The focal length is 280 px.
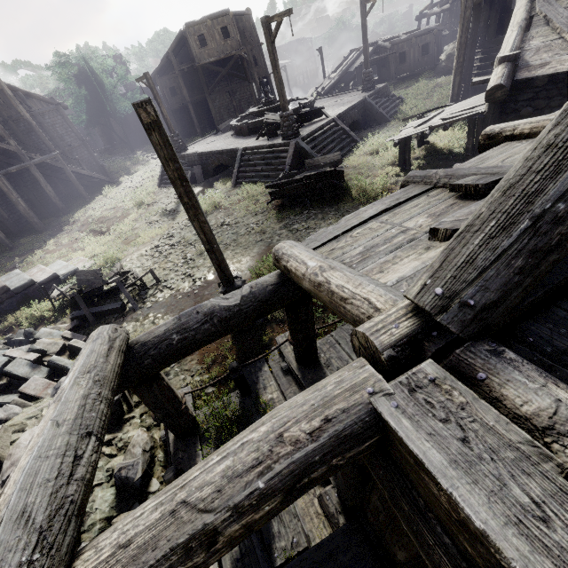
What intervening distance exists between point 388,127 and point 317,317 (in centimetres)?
1587

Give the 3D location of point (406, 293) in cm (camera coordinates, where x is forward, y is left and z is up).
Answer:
(160, -69, -5)

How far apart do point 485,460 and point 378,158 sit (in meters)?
14.5

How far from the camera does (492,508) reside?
0.96m

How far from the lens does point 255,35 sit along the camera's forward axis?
97.8 ft

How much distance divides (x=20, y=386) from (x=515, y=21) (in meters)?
16.9

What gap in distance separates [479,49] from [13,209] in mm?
30819

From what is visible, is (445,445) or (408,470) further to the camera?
(408,470)

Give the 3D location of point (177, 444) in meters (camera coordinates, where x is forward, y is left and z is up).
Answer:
(4.71, 1.78, -2.66)

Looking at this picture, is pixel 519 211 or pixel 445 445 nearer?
pixel 445 445

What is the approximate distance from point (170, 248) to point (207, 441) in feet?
29.0

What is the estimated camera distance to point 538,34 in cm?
816

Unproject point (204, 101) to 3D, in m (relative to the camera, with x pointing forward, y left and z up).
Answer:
(35.59, 9.96, 22.86)

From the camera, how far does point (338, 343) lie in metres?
5.52

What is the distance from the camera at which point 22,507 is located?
4.47 feet

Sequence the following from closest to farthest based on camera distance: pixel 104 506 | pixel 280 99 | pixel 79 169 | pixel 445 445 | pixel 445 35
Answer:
pixel 445 445 < pixel 104 506 < pixel 280 99 < pixel 79 169 < pixel 445 35

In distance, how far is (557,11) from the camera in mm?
7977

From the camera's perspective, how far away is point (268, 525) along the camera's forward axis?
3.62 meters

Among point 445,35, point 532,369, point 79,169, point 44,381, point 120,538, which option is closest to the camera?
point 532,369

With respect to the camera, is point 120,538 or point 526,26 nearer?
point 120,538

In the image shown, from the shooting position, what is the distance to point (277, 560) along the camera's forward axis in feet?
11.0

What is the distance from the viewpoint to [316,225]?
10000 mm

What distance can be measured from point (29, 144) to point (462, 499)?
101 ft
